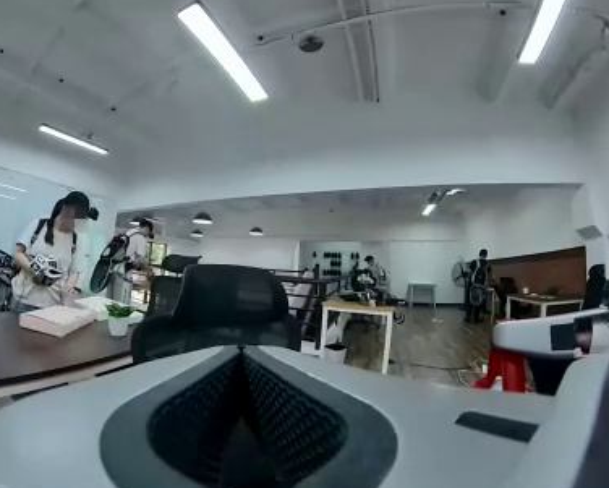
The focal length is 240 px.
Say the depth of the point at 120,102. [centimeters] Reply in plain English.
The range from the camera to the point at 120,102 is 304.8 centimeters.
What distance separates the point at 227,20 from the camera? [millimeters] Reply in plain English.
The point at 227,20 has a depth from the camera of 1970 millimeters.
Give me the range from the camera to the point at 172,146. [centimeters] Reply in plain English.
From the viewpoint of this photo, the point at 172,146 is 425.8 centimeters away.
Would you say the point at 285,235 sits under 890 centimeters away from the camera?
Yep.
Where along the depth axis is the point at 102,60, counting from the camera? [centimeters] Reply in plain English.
Seen from the camera, the point at 102,60 lies at a depth of 208.8 centimeters.
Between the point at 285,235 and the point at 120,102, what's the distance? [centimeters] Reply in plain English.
As the crow flies, the point at 285,235 to the point at 120,102 is 456.1 centimeters.
